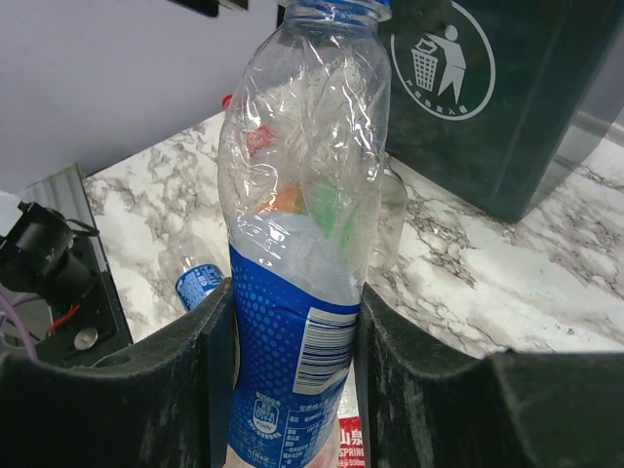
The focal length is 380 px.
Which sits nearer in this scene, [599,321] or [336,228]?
[336,228]

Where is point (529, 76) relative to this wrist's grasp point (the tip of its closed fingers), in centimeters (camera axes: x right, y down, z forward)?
(19.2, -15.8, 17.8)

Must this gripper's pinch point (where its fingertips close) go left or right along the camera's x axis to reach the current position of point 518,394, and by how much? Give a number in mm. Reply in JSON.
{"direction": "right", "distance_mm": 23}

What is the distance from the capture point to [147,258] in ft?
1.792

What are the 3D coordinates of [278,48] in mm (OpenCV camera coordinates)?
(-12, -62, 125)

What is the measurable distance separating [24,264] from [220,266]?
216 millimetres

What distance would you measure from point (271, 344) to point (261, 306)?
12 millimetres

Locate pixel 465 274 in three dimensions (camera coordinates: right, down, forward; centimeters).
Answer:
(18.0, 4.5, 45.7)

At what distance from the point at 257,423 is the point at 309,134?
98 millimetres

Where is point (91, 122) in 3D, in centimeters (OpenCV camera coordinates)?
(-39.3, -20.1, 66.4)

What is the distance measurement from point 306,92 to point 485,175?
390 millimetres

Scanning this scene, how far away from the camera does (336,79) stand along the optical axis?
0.122 metres

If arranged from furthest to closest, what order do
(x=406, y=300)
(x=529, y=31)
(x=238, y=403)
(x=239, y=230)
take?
(x=406, y=300) > (x=529, y=31) > (x=239, y=230) > (x=238, y=403)

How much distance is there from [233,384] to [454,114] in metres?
0.412

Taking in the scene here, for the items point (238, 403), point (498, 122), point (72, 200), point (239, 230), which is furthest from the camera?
point (72, 200)

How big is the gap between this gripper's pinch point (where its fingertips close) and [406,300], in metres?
0.325

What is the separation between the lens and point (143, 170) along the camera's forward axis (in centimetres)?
66.7

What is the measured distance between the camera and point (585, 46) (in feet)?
0.931

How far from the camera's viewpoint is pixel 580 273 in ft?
1.431

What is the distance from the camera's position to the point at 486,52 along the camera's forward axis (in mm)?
342

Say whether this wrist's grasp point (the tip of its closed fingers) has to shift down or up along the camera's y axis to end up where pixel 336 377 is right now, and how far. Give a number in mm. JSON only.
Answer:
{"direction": "down", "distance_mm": 27}

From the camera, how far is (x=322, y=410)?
0.132m

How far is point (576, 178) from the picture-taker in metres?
0.517

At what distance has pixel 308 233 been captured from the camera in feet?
0.387

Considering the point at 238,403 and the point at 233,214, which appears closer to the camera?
the point at 238,403

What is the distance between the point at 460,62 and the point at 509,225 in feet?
0.732

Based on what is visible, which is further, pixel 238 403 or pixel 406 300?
pixel 406 300
